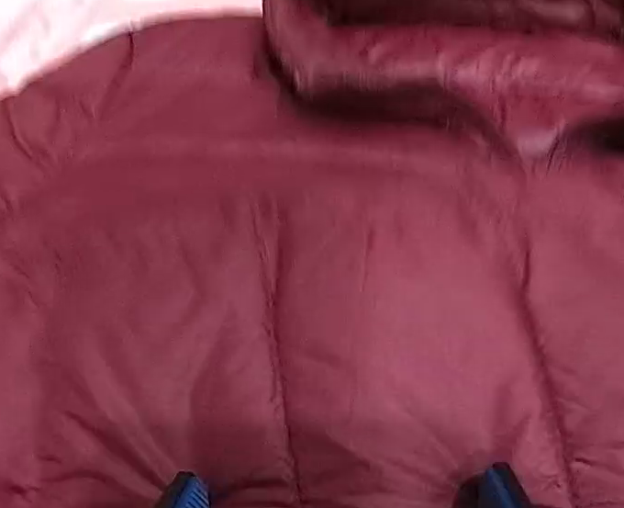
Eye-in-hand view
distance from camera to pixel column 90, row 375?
5.5 in.
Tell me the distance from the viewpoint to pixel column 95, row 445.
4.9 in.
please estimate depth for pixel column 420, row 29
10.8 in.
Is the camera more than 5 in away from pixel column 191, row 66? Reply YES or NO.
YES.
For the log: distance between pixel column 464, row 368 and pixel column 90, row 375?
3.8 in.
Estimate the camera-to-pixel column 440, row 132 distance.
8.3 in.
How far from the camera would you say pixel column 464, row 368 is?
5.3 in.
